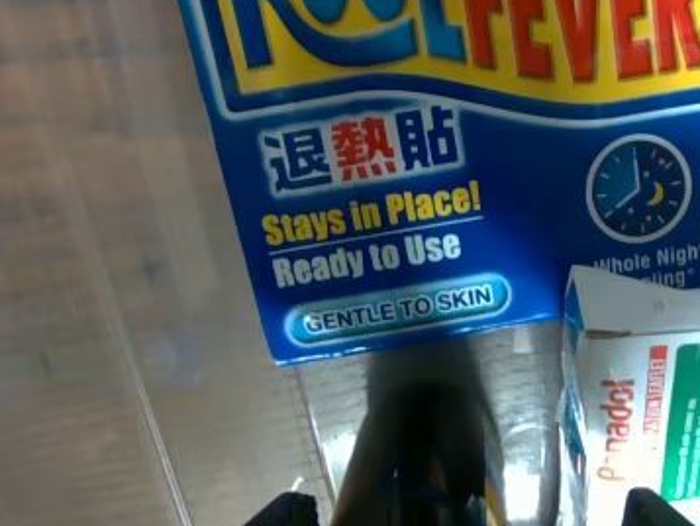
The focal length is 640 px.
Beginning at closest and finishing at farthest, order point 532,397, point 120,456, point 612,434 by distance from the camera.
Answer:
point 612,434 < point 532,397 < point 120,456

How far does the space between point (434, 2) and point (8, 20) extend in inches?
3.97

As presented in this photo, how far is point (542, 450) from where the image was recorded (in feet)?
0.529

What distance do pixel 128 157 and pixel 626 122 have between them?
113 mm

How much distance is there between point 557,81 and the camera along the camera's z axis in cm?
11.4

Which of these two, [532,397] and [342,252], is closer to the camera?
[342,252]

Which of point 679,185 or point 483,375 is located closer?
point 679,185

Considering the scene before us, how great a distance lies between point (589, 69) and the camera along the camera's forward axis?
0.371ft

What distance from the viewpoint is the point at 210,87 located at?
0.122m

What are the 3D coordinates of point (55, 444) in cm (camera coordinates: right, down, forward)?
(-7.8, 4.9, 18.2)

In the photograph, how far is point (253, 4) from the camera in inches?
4.61

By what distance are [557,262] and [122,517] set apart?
5.56 inches

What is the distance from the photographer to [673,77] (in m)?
0.112

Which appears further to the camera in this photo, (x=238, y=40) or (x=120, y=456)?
(x=120, y=456)

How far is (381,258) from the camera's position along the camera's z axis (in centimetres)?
12.5

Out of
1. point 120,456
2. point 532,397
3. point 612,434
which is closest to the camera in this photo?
point 612,434

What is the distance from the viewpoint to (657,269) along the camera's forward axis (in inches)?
4.68

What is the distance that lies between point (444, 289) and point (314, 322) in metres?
0.027

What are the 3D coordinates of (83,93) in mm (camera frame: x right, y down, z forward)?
(-60, -39, 160)

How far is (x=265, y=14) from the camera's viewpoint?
0.384ft

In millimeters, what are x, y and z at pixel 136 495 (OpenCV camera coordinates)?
(-58, 64, 183)

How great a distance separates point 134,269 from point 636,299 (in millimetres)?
120

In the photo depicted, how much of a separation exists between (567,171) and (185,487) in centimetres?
13.3
